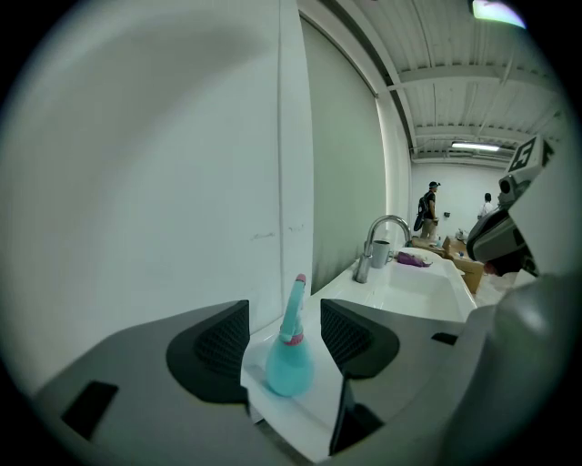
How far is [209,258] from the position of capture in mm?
180

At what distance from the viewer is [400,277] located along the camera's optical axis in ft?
1.79

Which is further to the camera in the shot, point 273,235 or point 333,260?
point 333,260

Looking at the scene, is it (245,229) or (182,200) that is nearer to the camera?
(182,200)

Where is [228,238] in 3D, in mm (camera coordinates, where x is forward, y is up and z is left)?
(195, -7, 92)

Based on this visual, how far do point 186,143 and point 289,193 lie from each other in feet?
0.61

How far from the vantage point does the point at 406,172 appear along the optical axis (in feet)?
6.06

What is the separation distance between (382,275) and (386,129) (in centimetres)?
175.1

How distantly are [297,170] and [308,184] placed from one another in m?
0.04

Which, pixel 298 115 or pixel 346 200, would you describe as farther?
pixel 346 200

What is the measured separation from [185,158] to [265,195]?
131 millimetres

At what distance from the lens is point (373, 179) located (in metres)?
1.02

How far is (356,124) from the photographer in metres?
0.76

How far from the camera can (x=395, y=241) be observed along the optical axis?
139.5 centimetres

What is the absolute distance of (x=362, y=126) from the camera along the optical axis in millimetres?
831

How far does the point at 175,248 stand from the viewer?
0.15 meters

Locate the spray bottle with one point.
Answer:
[291, 360]

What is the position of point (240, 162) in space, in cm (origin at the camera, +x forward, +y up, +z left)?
(18.7, 10.9, 7.5)
